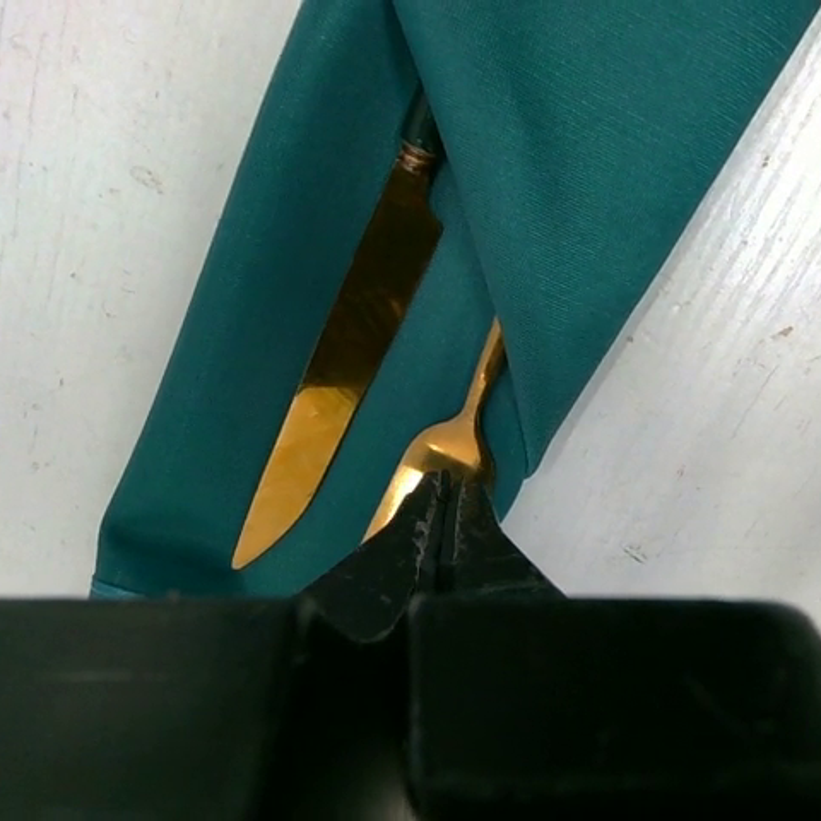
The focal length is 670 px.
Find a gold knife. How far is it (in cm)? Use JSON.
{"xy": [346, 366], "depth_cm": 16.2}
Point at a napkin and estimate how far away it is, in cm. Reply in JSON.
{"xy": [577, 154], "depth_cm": 13.4}
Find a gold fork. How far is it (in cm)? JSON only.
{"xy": [448, 437], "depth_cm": 16.2}
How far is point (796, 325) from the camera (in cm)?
15.2
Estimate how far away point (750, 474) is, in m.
0.165
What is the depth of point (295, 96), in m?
0.136
